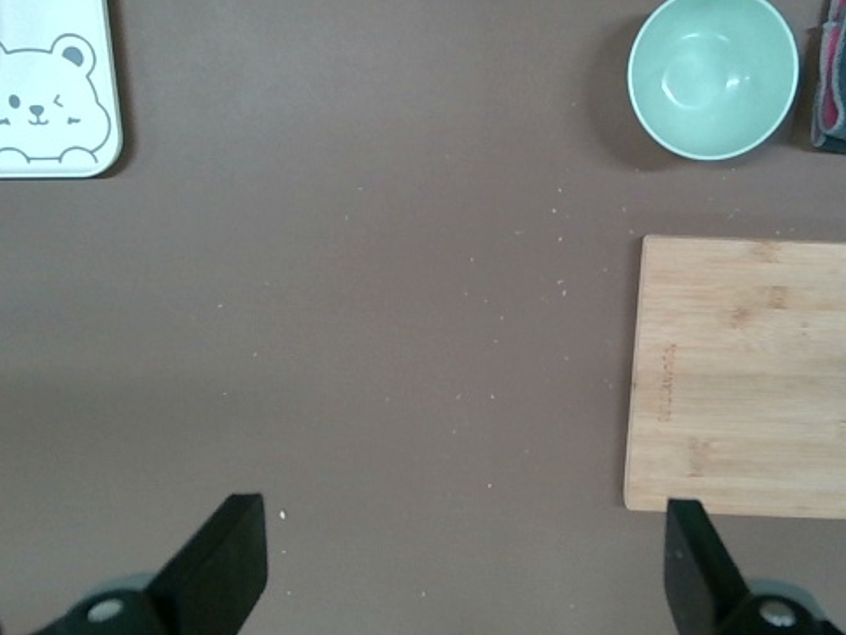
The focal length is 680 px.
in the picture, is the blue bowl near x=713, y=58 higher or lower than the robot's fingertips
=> higher
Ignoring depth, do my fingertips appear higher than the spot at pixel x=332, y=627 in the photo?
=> yes
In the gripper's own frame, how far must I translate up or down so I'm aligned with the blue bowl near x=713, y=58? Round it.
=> up 0.18 m
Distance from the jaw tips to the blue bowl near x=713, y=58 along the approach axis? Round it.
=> 0.37 m
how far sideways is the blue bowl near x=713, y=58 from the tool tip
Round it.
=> right 0.16 m
